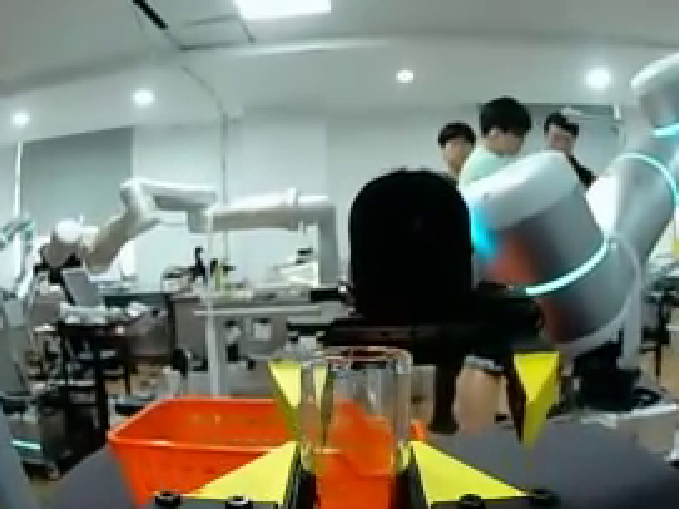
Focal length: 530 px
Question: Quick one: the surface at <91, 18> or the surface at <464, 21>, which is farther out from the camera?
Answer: The surface at <464, 21>.

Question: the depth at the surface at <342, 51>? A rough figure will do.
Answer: Estimated at 3.8 meters.

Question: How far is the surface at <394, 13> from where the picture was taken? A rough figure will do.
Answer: Looks like 3.4 meters.

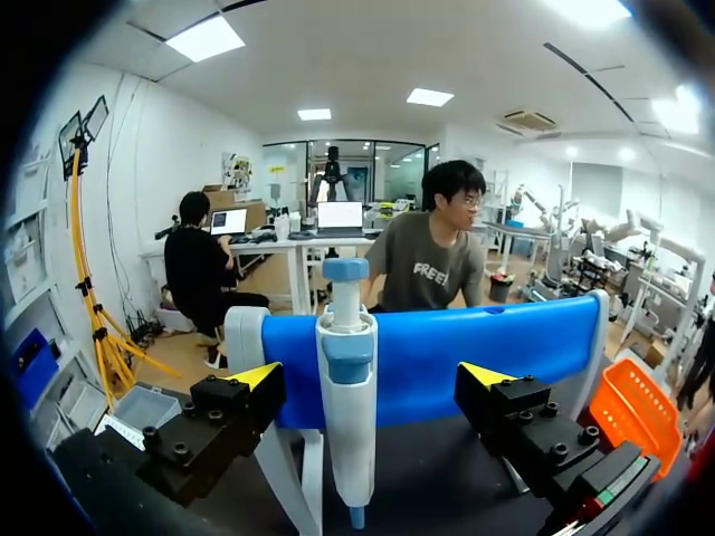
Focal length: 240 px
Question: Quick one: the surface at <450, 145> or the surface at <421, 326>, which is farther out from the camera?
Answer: The surface at <450, 145>.

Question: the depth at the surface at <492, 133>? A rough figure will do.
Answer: Estimated at 3.7 meters.

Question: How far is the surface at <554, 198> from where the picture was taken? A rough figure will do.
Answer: Looks like 4.2 meters.

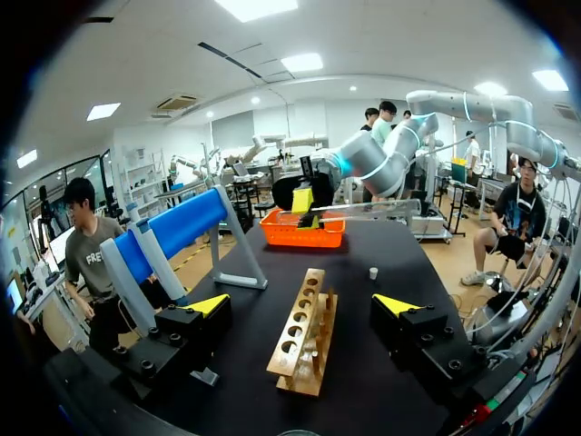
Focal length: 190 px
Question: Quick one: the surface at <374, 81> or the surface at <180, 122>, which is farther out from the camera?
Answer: The surface at <180, 122>.

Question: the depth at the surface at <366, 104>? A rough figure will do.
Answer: Estimated at 4.2 meters.

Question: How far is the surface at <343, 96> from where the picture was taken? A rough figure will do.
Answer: Looks like 4.2 meters.

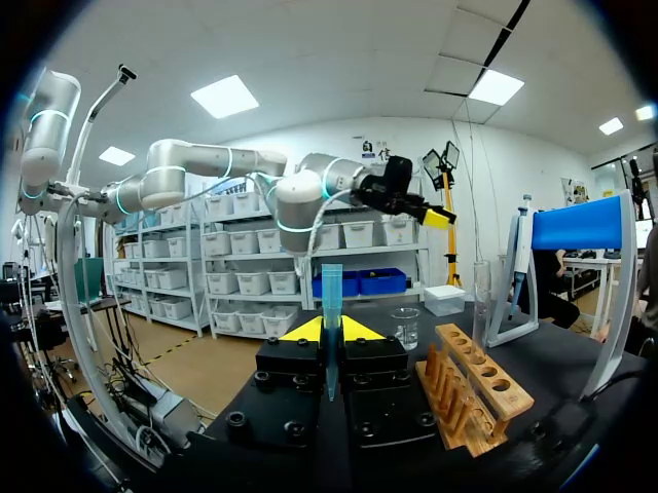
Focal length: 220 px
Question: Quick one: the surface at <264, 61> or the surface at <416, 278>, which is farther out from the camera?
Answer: The surface at <416, 278>.

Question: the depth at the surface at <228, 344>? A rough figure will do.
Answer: Estimated at 1.9 meters.

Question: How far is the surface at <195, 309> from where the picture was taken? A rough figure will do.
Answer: Looks like 2.1 meters.

